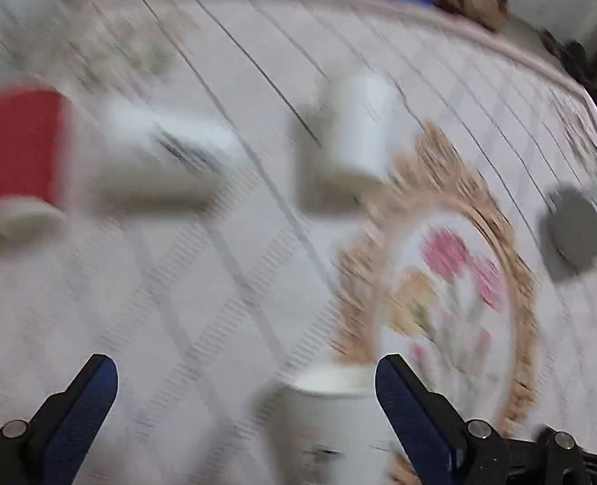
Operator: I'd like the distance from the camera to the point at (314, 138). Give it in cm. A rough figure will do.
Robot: 29 cm
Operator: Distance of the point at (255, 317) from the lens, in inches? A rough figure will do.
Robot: 9 in
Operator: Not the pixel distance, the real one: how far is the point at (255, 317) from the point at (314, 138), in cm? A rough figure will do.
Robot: 16 cm
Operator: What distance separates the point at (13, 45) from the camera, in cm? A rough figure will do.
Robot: 28 cm
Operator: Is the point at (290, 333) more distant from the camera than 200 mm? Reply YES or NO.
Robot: YES
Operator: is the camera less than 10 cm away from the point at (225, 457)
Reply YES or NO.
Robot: NO
